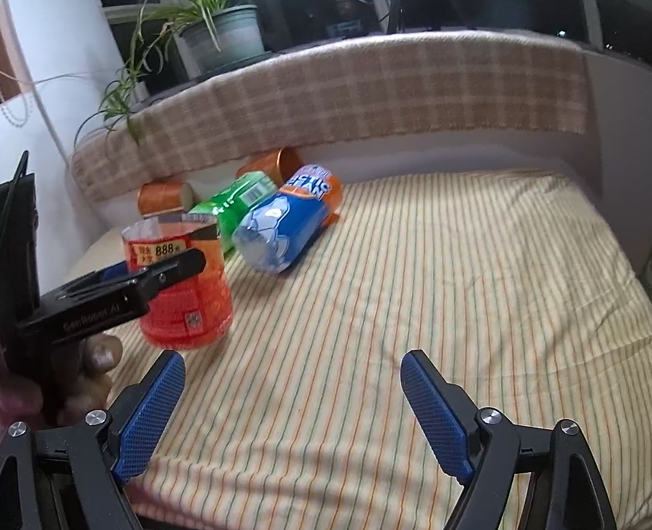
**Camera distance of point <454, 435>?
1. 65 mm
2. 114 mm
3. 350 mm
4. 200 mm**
1

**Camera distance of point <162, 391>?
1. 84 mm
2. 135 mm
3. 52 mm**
1

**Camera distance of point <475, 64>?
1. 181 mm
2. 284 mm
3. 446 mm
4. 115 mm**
2

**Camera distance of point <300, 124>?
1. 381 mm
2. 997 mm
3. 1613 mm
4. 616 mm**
1

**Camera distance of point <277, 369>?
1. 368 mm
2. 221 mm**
2

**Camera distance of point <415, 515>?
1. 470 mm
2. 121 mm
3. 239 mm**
2

